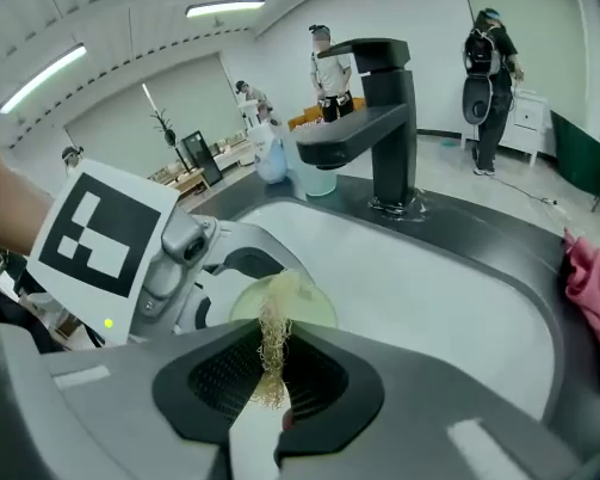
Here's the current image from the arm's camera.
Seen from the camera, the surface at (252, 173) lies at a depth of 47.7cm.
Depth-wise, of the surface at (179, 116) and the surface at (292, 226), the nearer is the surface at (292, 226).
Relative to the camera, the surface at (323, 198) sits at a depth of 28.5cm.
